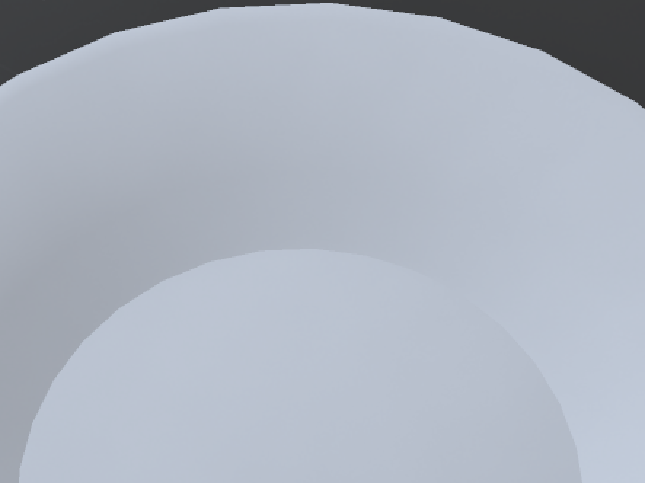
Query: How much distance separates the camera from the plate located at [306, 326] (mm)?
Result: around 163 millimetres
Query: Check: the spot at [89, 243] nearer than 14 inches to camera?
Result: yes
